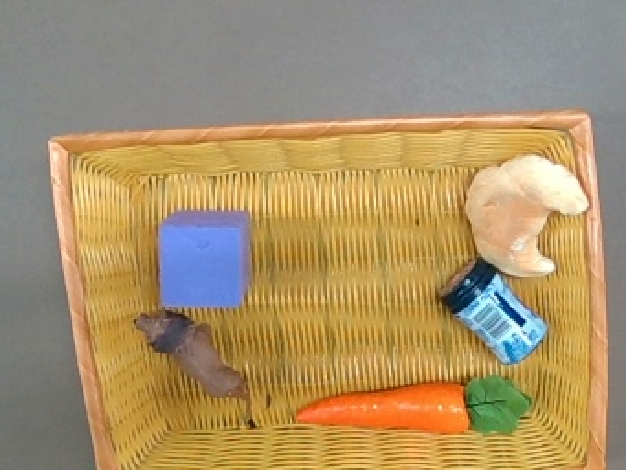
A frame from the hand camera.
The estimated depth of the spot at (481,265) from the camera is 21.0 in.
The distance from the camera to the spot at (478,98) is 22.1 in.
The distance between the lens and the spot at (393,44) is 22.3 in.
